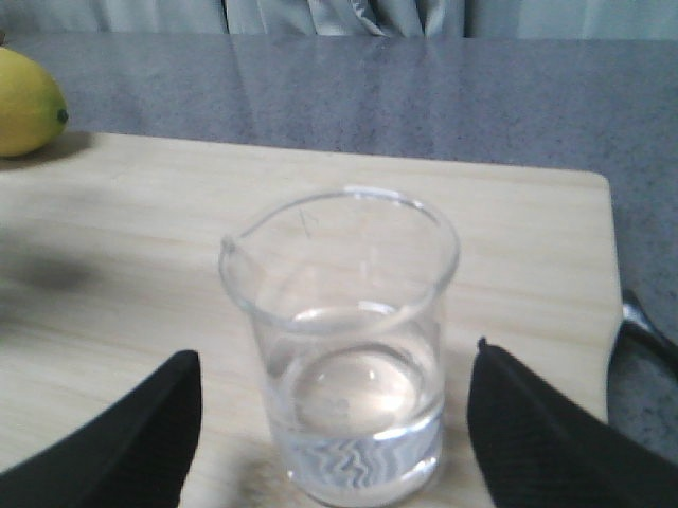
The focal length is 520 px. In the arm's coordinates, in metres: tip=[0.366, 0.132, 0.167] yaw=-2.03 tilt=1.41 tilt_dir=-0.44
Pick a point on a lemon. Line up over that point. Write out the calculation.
Lemon: at (34, 115)
Where the gripper would land: (352, 429)
Error right in the picture ≈ -0.169 m
Error up in the picture ≈ 0.207 m
Picture right, in the arm's axes = (cos(yaw), sin(yaw)) = (cos(-2.03), sin(-2.03)) = (-0.443, -0.896)
Picture up, in the arm's axes = (-sin(yaw), cos(yaw)) = (0.896, -0.443)
Move = error right · picture right + error up · picture up = -0.169 · (-0.443, -0.896) + 0.207 · (0.896, -0.443) = (0.260, 0.060) m
Goal = tip + move = (0.366, 0.132) + (0.260, 0.060) = (0.626, 0.192) m
Length of the move = √(0.260² + 0.060²) = 0.267 m
Lined up before the move (within 0.02 m)? 0.267 ≥ 0.02, so no
